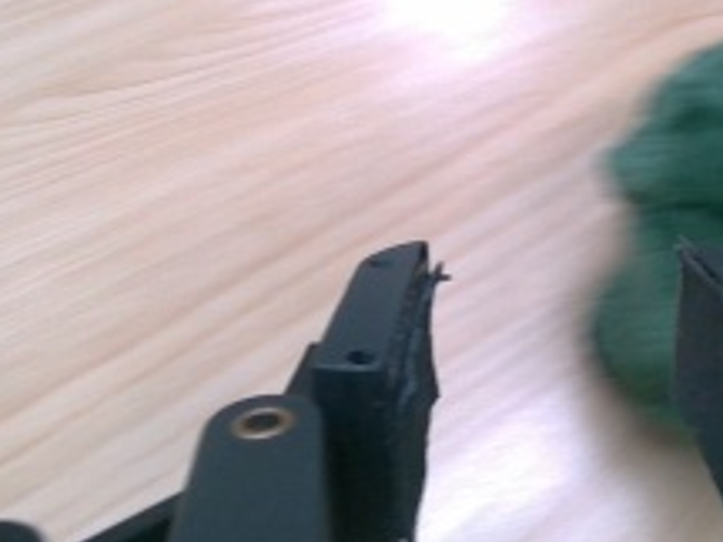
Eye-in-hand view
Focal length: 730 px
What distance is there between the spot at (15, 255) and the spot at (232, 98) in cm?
8
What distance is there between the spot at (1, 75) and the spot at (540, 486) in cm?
23
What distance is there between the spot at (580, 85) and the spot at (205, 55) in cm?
13
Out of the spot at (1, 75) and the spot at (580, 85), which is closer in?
spot at (580, 85)
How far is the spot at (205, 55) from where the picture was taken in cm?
26
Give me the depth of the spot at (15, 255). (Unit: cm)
23
